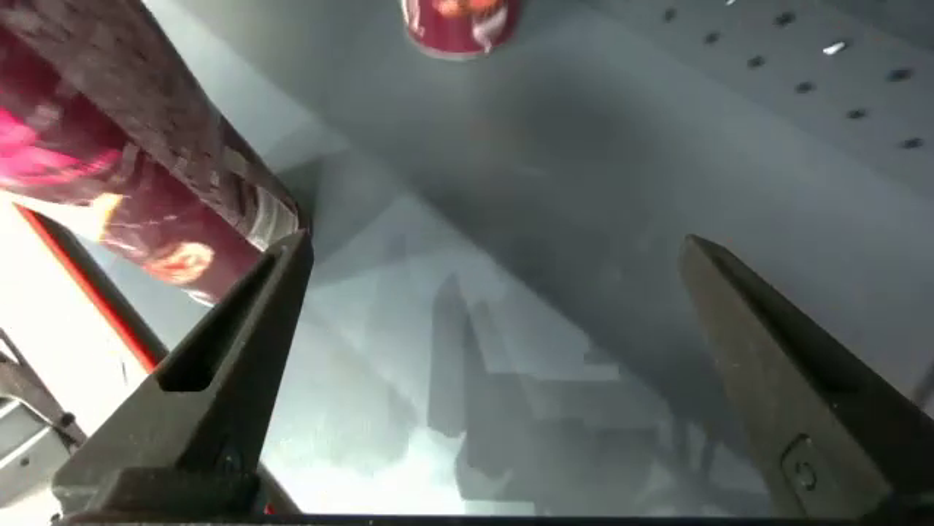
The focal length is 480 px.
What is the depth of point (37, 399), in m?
0.371
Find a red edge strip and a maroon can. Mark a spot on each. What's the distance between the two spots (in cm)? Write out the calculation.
Red edge strip: at (121, 328), depth ≈ 22.3 cm
Maroon can: at (458, 28), depth ≈ 25.6 cm
Offset in the image plane ≈ 22.3 cm
Depth offset = 25.6 - 22.3 = 3.3 cm
Straight-line distance = sqrt(offset in the image plane^2 + depth offset^2) = sqrt(22.3^2 + 3.3^2) = 22.5 cm
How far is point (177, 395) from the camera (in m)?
0.073
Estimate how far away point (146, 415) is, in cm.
7.0
